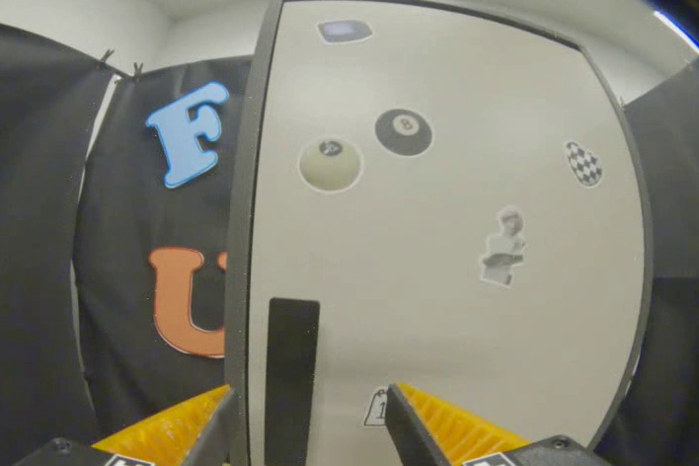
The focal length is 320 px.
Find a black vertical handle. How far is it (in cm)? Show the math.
Pixel: (291, 383)
Opposite edges: (265, 382), (313, 385)
Size in pixels = √((313 − 265)² + (385 − 382)²) = 48 px
Physical size ≈ 3.6 cm
Distance from the camera = focal length × physical size ÷ size in pixels = 320 × 3.6 ÷ 48 = 24.0 cm
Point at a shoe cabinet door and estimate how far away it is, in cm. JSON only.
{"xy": [451, 299], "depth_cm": 21.2}
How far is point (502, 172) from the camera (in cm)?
20.4
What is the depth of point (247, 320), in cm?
23.7
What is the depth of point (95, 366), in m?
0.891
